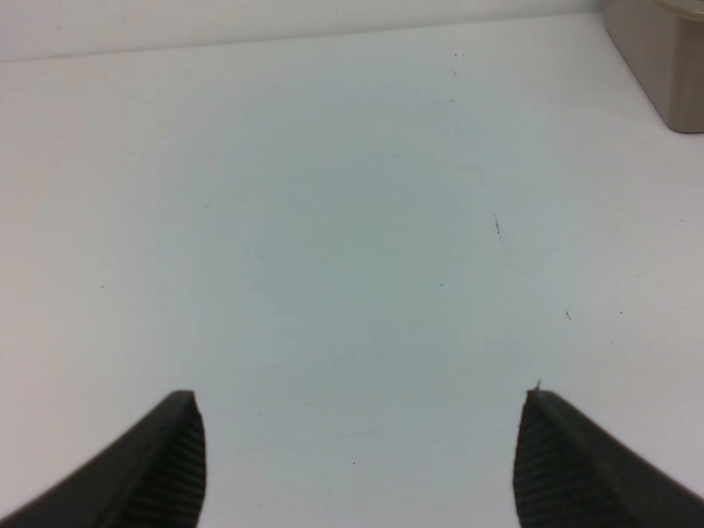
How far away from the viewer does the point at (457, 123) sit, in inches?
17.1 in
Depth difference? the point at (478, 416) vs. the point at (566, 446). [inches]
6.8 in
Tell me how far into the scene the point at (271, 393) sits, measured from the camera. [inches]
11.0 in
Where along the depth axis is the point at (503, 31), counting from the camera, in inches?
21.1 in
